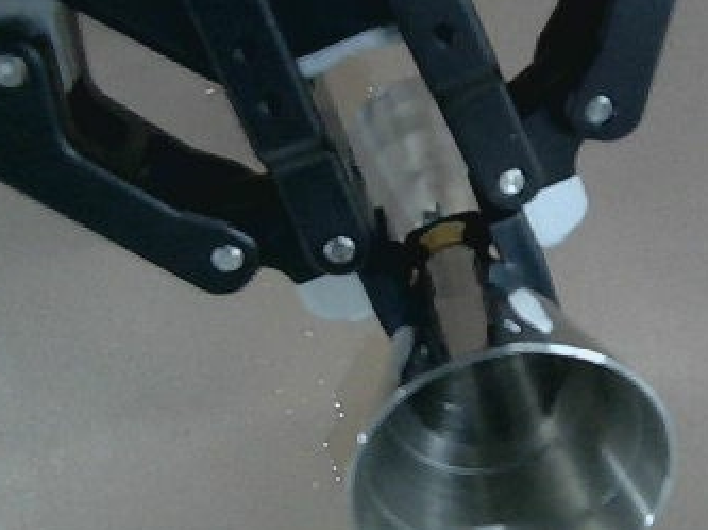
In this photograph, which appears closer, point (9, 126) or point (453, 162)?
point (9, 126)

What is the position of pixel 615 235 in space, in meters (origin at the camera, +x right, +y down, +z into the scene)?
(0.084, -0.010, 0.308)

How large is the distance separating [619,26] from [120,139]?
0.248ft

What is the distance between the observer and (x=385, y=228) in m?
0.160

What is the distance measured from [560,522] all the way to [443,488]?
0.022 m

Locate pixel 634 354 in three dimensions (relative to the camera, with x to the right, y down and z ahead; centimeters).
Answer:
(9.2, 2.9, 31.3)

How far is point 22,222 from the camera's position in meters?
0.332

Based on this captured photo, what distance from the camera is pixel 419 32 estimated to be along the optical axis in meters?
0.134

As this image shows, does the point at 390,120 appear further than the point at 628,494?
Yes

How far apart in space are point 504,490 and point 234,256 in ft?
0.197

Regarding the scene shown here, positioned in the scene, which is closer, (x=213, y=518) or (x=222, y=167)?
(x=222, y=167)

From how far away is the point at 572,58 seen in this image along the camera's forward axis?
0.480ft

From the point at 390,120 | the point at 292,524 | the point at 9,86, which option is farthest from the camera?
the point at 292,524

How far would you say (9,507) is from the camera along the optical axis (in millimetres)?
347

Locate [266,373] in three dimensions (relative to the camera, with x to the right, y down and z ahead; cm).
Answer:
(-2.8, 3.6, 32.9)

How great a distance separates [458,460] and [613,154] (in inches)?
6.69

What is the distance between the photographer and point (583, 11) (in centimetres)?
14.4

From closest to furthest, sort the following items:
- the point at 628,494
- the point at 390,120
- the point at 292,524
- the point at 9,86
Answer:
1. the point at 9,86
2. the point at 628,494
3. the point at 390,120
4. the point at 292,524

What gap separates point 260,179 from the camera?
0.161 m

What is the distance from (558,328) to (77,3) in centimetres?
7.9

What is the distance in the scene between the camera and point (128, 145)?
0.154m

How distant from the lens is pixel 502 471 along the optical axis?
16.5 centimetres

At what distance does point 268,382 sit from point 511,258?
18.5 centimetres
